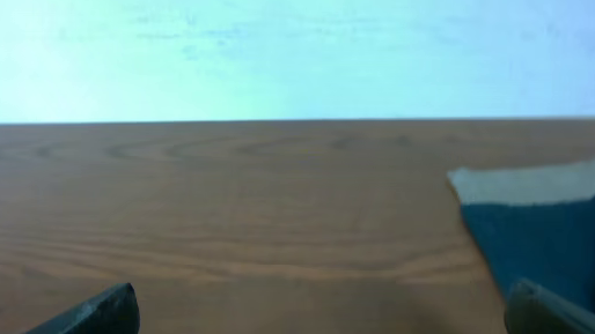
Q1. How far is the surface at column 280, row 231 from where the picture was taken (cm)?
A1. 38.3 centimetres.

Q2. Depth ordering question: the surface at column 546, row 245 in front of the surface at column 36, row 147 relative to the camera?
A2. Yes.

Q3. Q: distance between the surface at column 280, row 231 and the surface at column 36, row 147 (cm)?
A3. 44.0 centimetres.

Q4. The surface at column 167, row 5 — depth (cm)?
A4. 55.5 centimetres.

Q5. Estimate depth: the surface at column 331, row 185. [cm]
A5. 45.1 centimetres.

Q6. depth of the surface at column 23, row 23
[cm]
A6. 59.0 centimetres.

